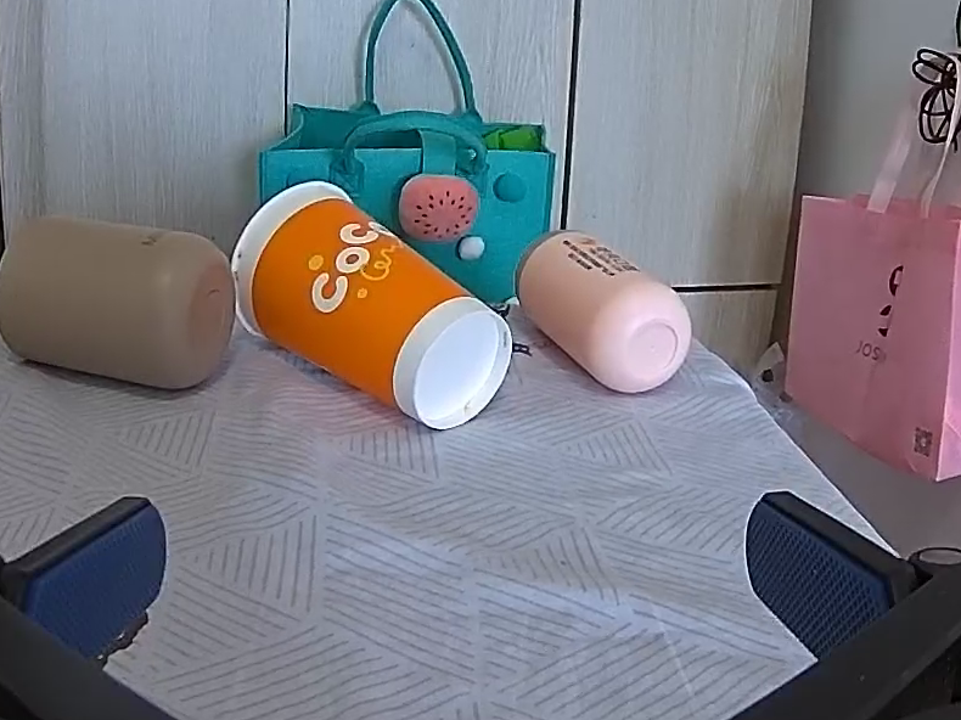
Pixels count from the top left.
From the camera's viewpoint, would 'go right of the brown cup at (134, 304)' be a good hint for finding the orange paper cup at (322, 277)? yes
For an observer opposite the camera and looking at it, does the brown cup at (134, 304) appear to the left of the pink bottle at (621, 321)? no
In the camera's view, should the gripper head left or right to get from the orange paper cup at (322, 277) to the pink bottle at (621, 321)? right
